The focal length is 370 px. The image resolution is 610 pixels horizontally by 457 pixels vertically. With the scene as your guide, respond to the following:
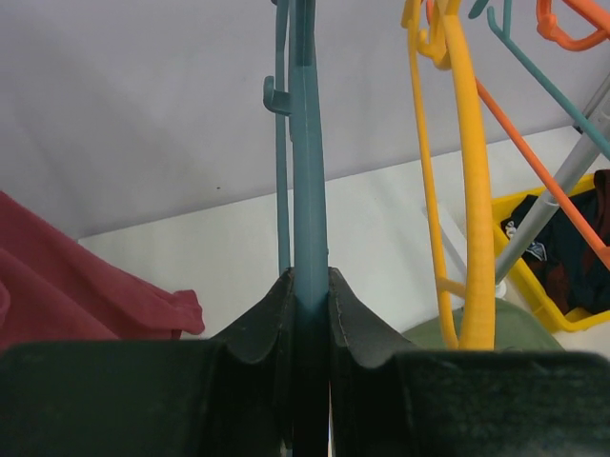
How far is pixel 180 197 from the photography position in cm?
71.4

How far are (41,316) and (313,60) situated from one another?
329 mm

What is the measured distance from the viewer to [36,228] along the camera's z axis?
1.144 ft

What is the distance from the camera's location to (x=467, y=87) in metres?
0.174

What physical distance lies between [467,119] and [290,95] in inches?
3.40

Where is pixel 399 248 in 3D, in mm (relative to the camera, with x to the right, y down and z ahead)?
(164, 34, 679)

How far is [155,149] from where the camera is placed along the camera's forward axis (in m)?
0.612

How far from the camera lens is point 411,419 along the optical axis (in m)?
0.033

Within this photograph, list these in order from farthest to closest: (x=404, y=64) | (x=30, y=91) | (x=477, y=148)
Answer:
1. (x=404, y=64)
2. (x=30, y=91)
3. (x=477, y=148)

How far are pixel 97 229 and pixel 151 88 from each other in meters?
0.337

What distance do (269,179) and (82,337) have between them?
0.452 metres

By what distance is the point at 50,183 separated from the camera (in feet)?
1.991

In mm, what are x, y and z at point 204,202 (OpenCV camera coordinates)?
(-210, -54, 741)

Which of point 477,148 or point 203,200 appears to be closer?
point 477,148

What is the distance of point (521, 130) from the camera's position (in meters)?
0.838

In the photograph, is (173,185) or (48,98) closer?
(48,98)

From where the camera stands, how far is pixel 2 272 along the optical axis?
0.944ft
